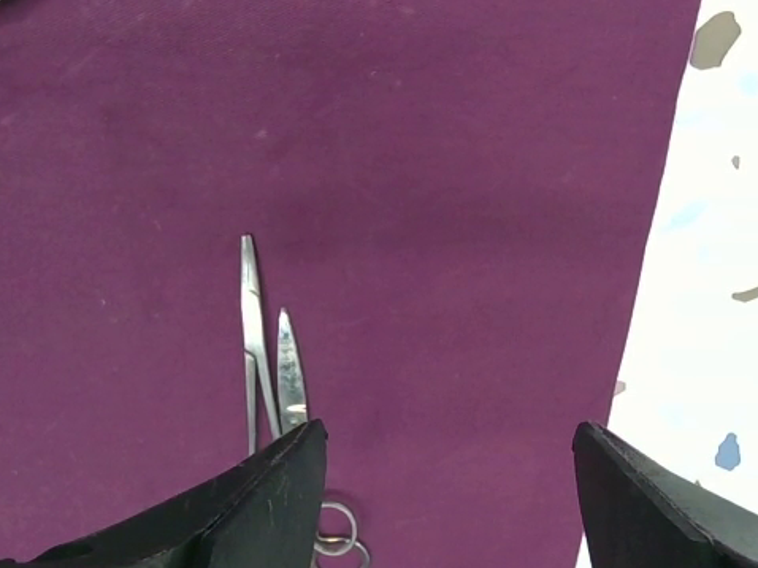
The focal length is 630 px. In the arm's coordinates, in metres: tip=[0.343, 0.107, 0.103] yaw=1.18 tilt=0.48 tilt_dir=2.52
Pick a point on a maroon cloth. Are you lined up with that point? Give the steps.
Maroon cloth: at (436, 145)
Going straight down, the gripper lands at: (423, 312)
Gap right in the picture ≈ 0.006 m
Gap up in the picture ≈ 0.060 m
Picture right, in the arm's axes = (cos(yaw), sin(yaw)) = (cos(1.18), sin(1.18)) = (0.381, 0.925)
Picture up, in the arm's axes = (-sin(yaw), cos(yaw)) = (-0.925, 0.381)
Move = gap right × picture right + gap up × picture up = 0.006 × (0.381, 0.925) + 0.060 × (-0.925, 0.381) = (-0.053, 0.028) m
Target = tip + move = (0.343, 0.107) + (-0.053, 0.028) = (0.290, 0.135) m
Length of the move = √((-0.053)² + 0.028²) = 0.060 m
Lined up (within 0.02 m)? 0.060 ≥ 0.02, so no
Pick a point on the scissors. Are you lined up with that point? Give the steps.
Scissors: at (286, 408)
Going straight down, the gripper lands at: (423, 312)
Gap right in the picture ≈ -0.055 m
Gap up in the picture ≈ -0.038 m
Picture right, in the arm's axes = (cos(yaw), sin(yaw)) = (cos(1.18), sin(1.18)) = (0.381, 0.925)
Picture up, in the arm's axes = (-sin(yaw), cos(yaw)) = (-0.925, 0.381)
Move = gap right × picture right + gap up × picture up = -0.055 × (0.381, 0.925) + (-0.038) × (-0.925, 0.381) = (0.014, -0.065) m
Target = tip + move = (0.343, 0.107) + (0.014, -0.065) = (0.357, 0.042) m
Length of the move = √(0.014² + (-0.065)²) = 0.066 m
Lined up (within 0.02 m)? 0.066 ≥ 0.02, so no
